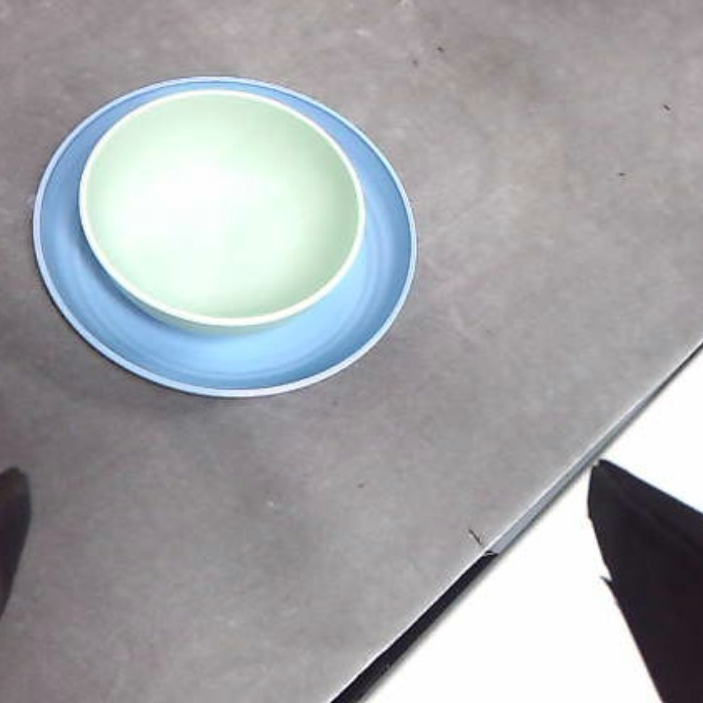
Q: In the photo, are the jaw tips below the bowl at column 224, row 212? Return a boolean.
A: True
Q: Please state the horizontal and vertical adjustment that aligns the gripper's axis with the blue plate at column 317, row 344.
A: Right by 0.1 inches, then down by 3.4 inches
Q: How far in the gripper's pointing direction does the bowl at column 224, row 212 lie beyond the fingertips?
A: ~12.2 inches
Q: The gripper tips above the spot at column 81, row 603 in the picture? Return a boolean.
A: True
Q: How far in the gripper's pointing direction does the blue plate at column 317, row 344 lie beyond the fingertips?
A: ~10.1 inches
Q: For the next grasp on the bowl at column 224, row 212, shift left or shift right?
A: Left
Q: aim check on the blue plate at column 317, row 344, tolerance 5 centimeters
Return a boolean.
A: False
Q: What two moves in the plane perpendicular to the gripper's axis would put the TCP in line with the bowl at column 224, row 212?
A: Left by 2.0 inches, then down by 1.1 inches
